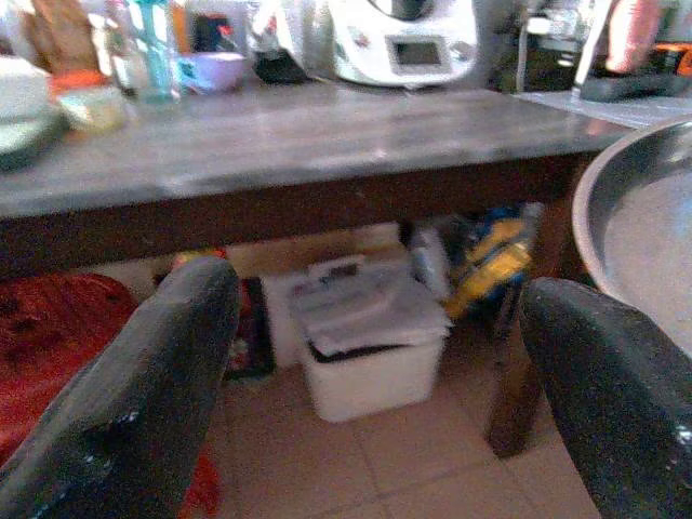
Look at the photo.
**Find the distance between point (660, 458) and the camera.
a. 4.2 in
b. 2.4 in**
b

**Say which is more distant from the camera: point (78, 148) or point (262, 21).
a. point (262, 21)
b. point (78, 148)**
a

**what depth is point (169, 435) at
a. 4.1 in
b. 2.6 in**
b

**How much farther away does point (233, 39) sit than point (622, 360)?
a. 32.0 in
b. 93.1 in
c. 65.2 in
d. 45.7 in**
a

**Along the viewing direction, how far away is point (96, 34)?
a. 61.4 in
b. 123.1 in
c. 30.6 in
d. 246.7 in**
c

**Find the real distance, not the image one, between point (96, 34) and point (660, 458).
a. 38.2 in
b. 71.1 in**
a

